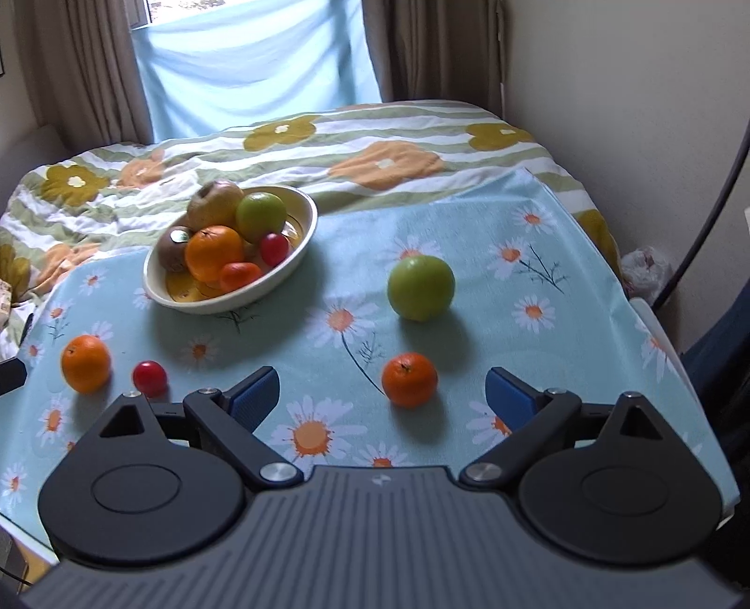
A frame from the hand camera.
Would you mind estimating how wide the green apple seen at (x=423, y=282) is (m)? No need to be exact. 0.05 meters
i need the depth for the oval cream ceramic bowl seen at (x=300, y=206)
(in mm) 367 millimeters
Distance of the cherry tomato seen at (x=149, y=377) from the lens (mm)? 226 millimeters
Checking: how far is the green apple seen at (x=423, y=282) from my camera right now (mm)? 251 millimeters
